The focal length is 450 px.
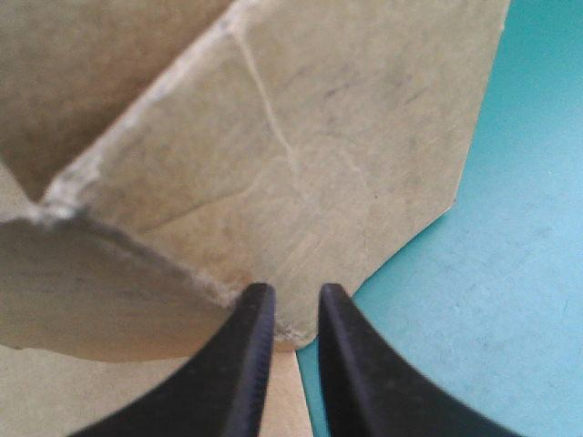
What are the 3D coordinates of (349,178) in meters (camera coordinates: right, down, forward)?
(0.018, -0.006, 0.141)

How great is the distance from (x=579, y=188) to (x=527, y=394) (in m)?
0.106

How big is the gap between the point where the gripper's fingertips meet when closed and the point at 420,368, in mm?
112

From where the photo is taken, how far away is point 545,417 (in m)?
0.191

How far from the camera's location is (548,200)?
230 mm

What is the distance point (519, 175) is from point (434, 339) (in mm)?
98

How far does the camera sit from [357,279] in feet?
0.689

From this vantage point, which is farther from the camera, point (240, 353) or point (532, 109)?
point (532, 109)

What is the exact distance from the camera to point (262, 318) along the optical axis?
0.099 m

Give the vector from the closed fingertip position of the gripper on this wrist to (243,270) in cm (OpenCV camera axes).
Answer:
(-1.5, -1.1, 0.7)

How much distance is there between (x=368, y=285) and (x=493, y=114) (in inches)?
4.83

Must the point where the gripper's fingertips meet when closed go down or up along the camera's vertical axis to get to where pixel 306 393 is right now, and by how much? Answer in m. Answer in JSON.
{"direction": "down", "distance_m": 0.059}

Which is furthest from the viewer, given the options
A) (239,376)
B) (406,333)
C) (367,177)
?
(406,333)

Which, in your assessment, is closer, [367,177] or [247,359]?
[247,359]

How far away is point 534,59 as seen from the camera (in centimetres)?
26.9

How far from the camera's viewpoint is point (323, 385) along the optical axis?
107 millimetres

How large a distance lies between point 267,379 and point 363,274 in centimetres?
11.4

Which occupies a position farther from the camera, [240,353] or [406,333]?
[406,333]

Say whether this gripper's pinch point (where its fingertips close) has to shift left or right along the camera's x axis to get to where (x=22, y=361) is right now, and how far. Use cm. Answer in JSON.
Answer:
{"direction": "left", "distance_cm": 14.2}

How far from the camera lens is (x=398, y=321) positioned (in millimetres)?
216

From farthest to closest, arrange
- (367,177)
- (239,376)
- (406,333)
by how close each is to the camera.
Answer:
1. (406,333)
2. (367,177)
3. (239,376)

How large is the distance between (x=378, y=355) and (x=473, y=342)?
0.477 ft

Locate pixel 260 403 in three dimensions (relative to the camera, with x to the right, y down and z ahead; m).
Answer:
(-0.006, 0.044, 0.096)

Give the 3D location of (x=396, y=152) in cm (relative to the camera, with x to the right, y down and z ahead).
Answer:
(3.5, -1.5, 15.0)

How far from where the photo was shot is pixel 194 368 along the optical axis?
78 millimetres

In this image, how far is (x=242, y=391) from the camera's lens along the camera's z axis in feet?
0.234
